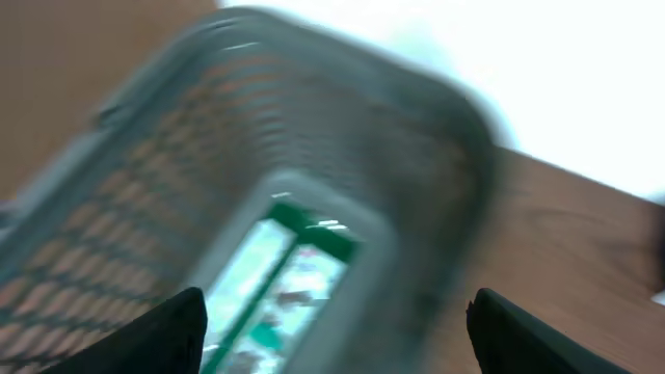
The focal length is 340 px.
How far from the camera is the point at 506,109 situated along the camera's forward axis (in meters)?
0.50

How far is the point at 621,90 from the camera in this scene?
15.46 inches

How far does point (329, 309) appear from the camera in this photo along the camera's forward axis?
42.8 cm

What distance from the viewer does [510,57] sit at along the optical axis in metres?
0.42

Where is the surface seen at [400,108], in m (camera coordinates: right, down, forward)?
(0.059, -0.071, 0.303)

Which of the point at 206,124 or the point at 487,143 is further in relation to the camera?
the point at 206,124

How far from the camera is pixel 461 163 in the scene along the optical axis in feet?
0.98

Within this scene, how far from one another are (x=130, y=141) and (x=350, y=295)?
0.30m

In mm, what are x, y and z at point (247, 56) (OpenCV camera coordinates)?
(-91, -138, 355)

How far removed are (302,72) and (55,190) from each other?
23.1cm

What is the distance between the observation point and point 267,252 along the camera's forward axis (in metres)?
0.46

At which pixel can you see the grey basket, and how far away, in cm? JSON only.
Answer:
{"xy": [343, 135], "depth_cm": 37.6}

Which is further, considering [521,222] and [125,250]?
[521,222]

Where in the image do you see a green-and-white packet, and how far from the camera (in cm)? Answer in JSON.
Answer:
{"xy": [281, 281], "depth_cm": 44.3}

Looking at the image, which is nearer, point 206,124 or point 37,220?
point 37,220

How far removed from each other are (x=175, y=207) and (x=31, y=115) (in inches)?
17.15

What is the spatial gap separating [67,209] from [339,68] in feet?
0.84

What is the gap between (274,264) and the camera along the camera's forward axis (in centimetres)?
45.3

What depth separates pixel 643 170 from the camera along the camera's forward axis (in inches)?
18.62
